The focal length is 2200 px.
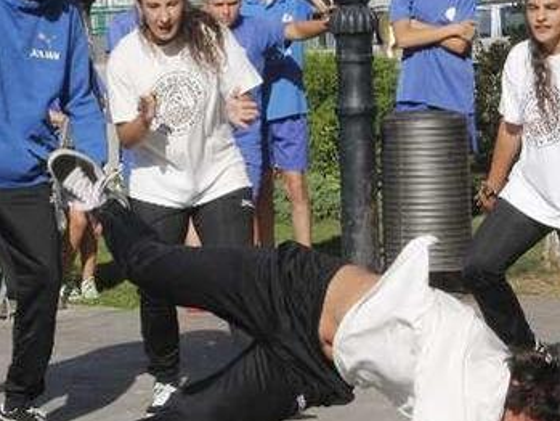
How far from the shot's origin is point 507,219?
8.79 m

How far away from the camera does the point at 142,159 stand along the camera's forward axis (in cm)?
903

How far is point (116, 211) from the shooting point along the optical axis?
713 cm

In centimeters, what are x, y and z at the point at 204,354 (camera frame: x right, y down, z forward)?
(-36, 69, 1053)

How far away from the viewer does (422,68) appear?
39.8 ft

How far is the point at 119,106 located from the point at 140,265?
2.29m

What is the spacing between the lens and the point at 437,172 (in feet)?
38.9

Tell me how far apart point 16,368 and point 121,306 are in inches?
141

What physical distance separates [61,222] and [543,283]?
9.22 feet

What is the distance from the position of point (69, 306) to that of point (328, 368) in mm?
6187

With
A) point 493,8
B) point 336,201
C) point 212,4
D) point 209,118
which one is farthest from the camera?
point 493,8

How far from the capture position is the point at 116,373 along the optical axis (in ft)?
33.3

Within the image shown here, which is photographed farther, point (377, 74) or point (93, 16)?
point (93, 16)

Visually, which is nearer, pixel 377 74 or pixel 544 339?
pixel 544 339

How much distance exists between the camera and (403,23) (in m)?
11.9

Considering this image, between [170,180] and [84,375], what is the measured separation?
1552 millimetres

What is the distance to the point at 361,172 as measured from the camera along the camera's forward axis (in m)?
11.1

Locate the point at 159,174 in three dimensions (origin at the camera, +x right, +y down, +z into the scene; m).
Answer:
(-0.49, -0.15, 8.96)

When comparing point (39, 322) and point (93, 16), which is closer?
point (39, 322)

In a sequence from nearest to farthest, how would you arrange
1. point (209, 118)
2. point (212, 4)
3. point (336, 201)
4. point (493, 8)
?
point (209, 118), point (212, 4), point (336, 201), point (493, 8)

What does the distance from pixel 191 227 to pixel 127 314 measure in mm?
2216

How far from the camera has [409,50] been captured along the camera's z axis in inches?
476

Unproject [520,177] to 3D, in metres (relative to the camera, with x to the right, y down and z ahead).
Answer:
(0.95, -0.13, 8.84)
